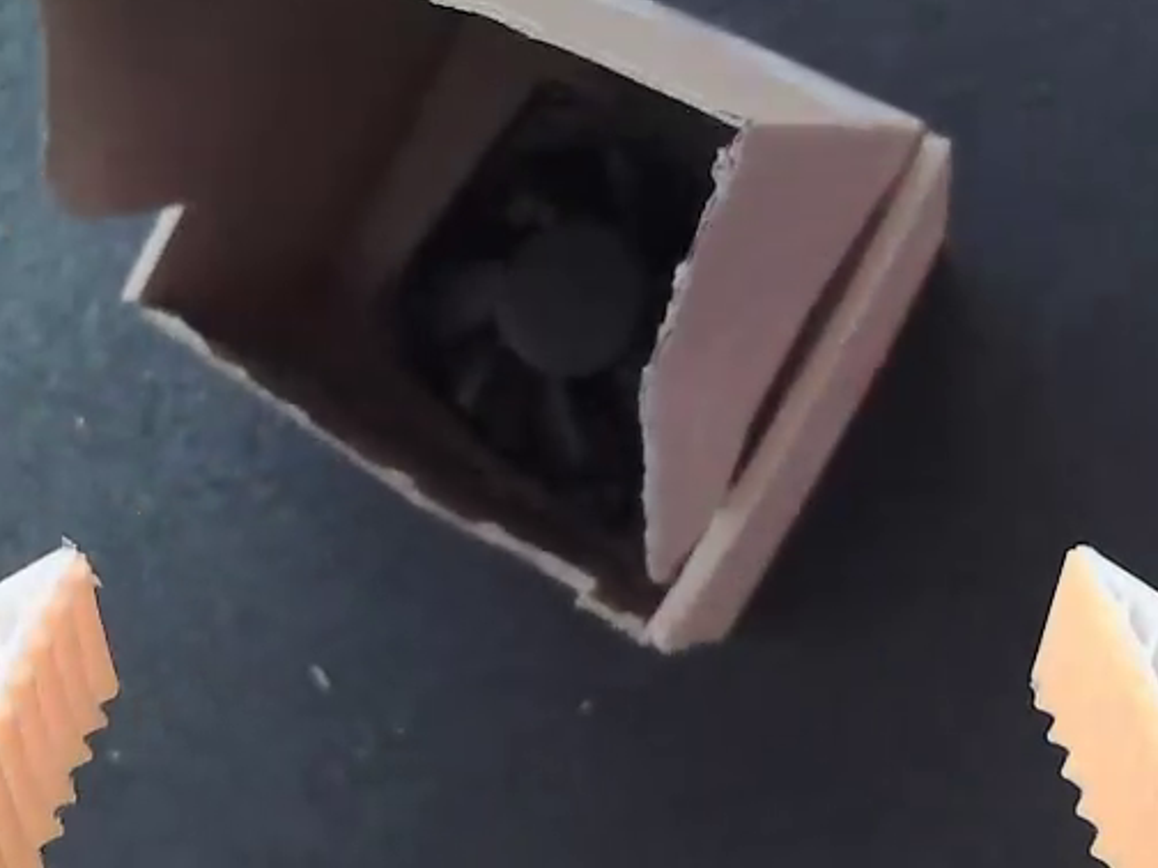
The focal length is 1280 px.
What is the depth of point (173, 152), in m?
0.302
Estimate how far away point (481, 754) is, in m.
0.365
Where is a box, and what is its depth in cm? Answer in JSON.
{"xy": [295, 70], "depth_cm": 33.3}
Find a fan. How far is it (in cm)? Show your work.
Location: (534, 297)
Endpoints: (490, 445), (679, 168)
Span in pixels = √((679 - 490)² + (445 - 168)²) = 335 px
Actual span ≈ 9.5 cm
Distance = focal length · actual span / span in pixels = 1280 · 9.5 / 335 = 36.3 cm
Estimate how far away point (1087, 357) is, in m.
0.335
